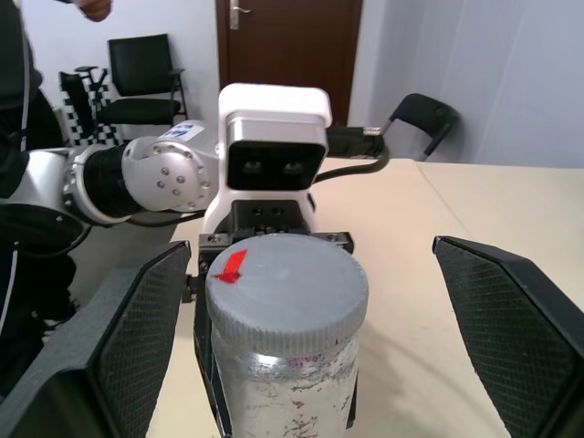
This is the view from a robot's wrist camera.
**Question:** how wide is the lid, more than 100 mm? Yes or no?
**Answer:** no

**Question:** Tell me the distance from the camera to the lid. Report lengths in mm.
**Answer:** 94

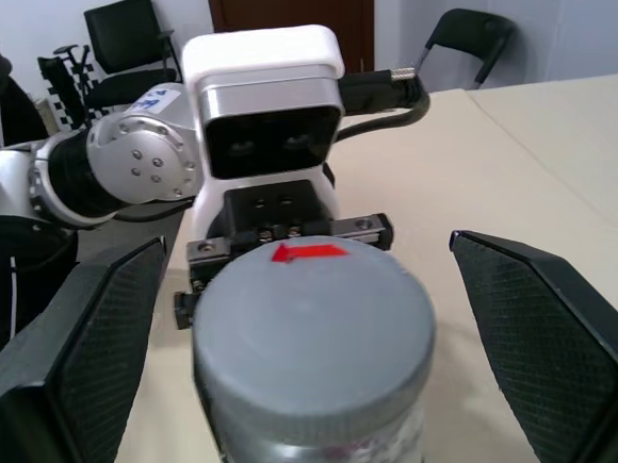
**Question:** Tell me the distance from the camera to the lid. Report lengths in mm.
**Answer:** 73

